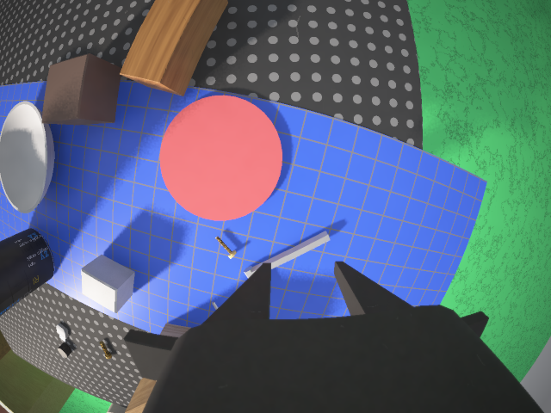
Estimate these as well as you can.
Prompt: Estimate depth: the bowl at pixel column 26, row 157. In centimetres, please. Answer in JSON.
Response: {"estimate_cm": 16.0}

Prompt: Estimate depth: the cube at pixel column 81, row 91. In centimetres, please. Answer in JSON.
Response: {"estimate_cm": 11.3}

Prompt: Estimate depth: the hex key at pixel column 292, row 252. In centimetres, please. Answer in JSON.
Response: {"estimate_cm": 18.1}

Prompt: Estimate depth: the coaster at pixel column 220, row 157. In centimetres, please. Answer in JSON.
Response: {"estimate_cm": 16.8}

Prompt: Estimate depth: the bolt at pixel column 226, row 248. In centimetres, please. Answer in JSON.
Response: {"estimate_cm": 18.3}

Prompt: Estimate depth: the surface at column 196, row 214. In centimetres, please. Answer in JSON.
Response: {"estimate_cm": 17.7}

